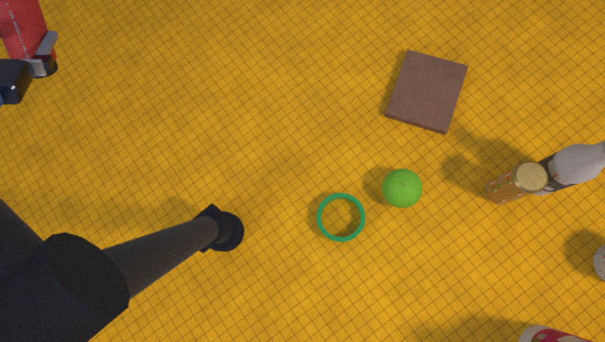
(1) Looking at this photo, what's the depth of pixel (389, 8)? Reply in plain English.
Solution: It's 33.4 inches away.
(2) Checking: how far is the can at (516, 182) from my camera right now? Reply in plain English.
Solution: The can at (516, 182) sits about 24.0 inches away.
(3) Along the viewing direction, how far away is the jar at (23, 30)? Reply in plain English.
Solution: Its depth is about 21.6 inches.
